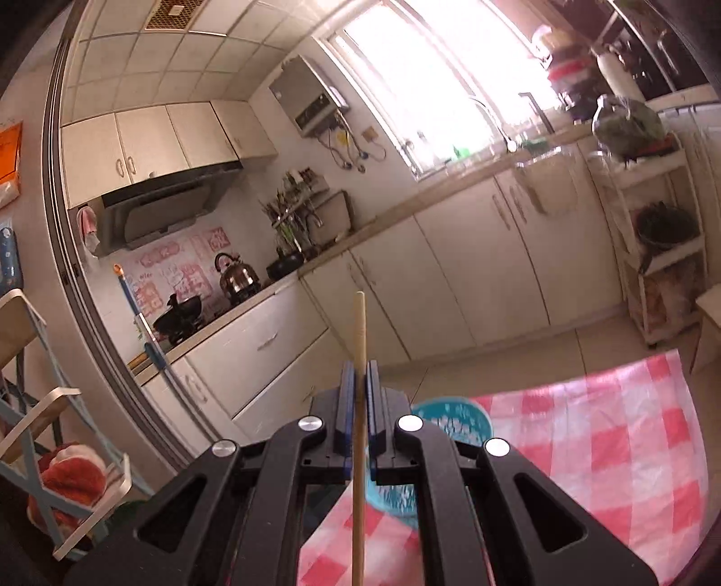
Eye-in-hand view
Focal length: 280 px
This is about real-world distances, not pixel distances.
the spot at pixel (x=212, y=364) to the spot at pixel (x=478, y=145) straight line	1.75 m.
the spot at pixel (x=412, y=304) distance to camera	1.30 m.
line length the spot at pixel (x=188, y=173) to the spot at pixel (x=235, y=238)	0.75 m.
